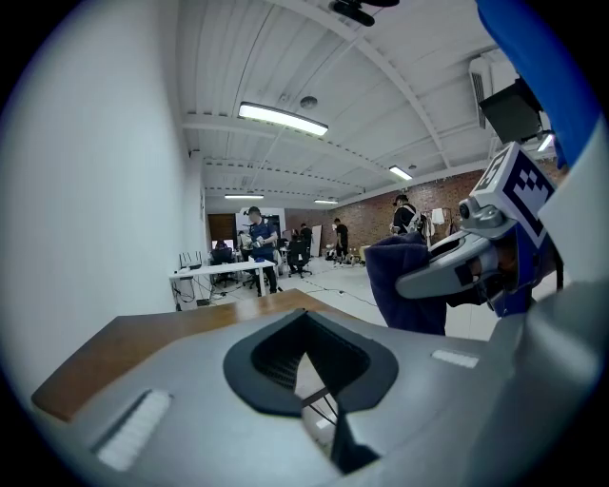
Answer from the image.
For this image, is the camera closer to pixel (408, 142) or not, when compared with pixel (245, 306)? no
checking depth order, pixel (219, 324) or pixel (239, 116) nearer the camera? pixel (219, 324)
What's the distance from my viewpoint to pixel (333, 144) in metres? approx. 2.54 m
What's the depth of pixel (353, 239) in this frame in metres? approx. 5.64 m
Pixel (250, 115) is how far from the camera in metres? approx. 1.23 m
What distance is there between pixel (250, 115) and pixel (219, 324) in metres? approx. 1.90 m
